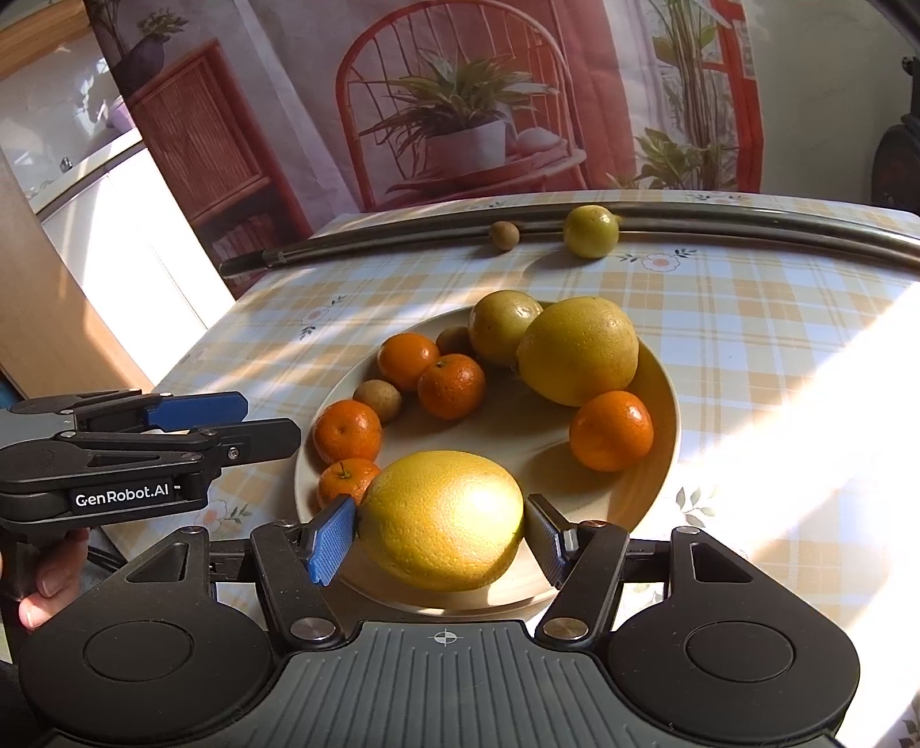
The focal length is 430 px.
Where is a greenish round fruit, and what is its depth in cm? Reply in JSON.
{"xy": [503, 328], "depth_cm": 22.9}
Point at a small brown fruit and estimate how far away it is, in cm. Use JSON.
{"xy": [505, 235], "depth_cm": 36.8}
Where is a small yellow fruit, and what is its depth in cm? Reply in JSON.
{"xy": [591, 232], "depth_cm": 30.9}
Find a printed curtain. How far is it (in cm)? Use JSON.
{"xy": [460, 87], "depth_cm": 57.4}
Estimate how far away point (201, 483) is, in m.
0.132
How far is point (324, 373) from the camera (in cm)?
33.1
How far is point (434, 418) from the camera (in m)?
0.247
